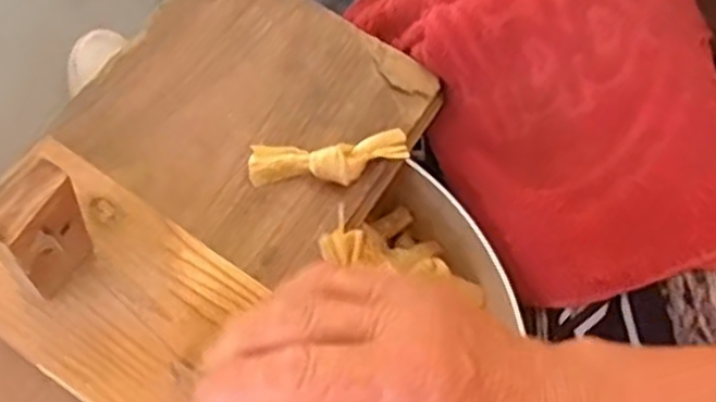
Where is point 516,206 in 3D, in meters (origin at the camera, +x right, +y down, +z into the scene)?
(0.084, 0.003, 0.440)

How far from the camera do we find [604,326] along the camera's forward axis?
42.7 cm

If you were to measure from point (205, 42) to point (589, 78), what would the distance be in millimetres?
205

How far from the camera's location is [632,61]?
1.365ft

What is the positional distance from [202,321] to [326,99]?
0.470ft

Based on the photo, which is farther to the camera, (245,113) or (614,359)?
(245,113)

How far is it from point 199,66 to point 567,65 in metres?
0.194

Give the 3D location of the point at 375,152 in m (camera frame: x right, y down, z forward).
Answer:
(0.009, -0.025, 0.426)

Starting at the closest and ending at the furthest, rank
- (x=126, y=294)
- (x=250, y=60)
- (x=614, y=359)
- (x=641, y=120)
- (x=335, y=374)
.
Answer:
1. (x=335, y=374)
2. (x=614, y=359)
3. (x=126, y=294)
4. (x=641, y=120)
5. (x=250, y=60)

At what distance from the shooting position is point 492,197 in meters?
0.454

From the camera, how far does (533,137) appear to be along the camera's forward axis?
0.436 m

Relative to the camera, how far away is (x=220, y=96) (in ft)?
1.456

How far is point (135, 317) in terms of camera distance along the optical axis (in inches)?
14.61

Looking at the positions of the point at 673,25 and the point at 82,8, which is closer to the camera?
the point at 673,25

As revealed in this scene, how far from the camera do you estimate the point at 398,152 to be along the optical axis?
429 millimetres

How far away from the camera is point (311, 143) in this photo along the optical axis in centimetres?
43.2

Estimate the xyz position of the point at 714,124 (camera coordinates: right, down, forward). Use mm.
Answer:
(182, -39, 428)

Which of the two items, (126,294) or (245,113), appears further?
(245,113)

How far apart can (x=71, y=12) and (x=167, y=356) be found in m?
0.560

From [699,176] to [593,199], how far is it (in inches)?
2.04

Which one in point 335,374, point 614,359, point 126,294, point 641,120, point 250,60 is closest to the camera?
point 335,374

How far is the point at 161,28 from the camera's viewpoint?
0.457 meters

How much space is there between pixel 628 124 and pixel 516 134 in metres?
0.058
